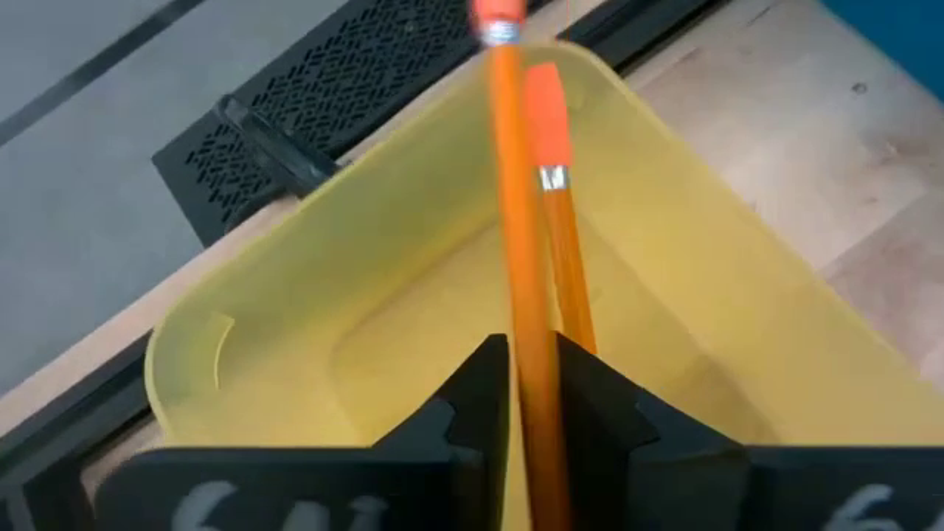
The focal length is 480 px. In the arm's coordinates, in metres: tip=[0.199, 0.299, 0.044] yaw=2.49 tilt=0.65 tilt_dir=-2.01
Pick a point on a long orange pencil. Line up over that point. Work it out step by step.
Long orange pencil: at (546, 103)
Spot straight below the gripper: (532, 370)
Error right in the image: about 0.008 m
Error up in the image: about 0.052 m
Image right, in the arm's axes = (cos(yaw), sin(yaw)) = (cos(2.49), sin(2.49)) = (-0.795, 0.606)
Image up, in the arm's axes = (-sin(yaw), cos(yaw)) = (-0.606, -0.795)
Move = error right * image right + error up * image up = 0.008 * (-0.795, 0.606) + 0.052 * (-0.606, -0.795) = (-0.038, -0.036) m
Goal = tip + move = (0.199, 0.299) + (-0.038, -0.036) = (0.161, 0.263) m
Distance to move = sqrt((-0.038)^2 + (-0.036)^2) = 0.052 m
Already lined up (within 0.02 m)? 0.052 >= 0.02, so no
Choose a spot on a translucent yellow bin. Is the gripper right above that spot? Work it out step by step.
Translucent yellow bin: at (313, 341)
Spot straight below the gripper: (532, 370)
Error right in the image: about -0.072 m
Error up in the image: about 0.010 m
Image right, in the arm's axes = (cos(yaw), sin(yaw)) = (cos(2.49), sin(2.49)) = (-0.795, 0.606)
Image up, in the arm's axes = (-sin(yaw), cos(yaw)) = (-0.606, -0.795)
Move = error right * image right + error up * image up = -0.072 * (-0.795, 0.606) + 0.010 * (-0.606, -0.795) = (0.051, -0.052) m
Goal = tip + move = (0.199, 0.299) + (0.051, -0.052) = (0.250, 0.247) m
Distance to move = sqrt(0.051^2 + (-0.052)^2) = 0.073 m
Lined up (within 0.02 m)? 0.073 >= 0.02, so no
